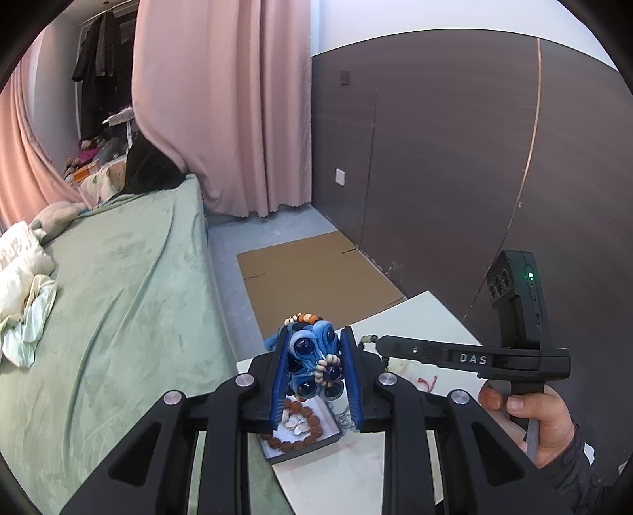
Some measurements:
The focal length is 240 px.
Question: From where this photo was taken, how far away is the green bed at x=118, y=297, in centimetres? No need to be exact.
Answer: approximately 49 centimetres

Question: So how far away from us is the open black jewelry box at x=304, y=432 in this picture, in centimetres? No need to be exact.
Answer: approximately 30 centimetres

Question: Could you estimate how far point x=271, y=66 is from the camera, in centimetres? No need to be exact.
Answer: approximately 106 centimetres

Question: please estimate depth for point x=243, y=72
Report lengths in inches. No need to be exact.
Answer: approximately 41 inches

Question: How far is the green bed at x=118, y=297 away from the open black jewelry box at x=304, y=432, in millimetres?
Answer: approximately 577 millimetres

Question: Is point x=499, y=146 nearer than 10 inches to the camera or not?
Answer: no

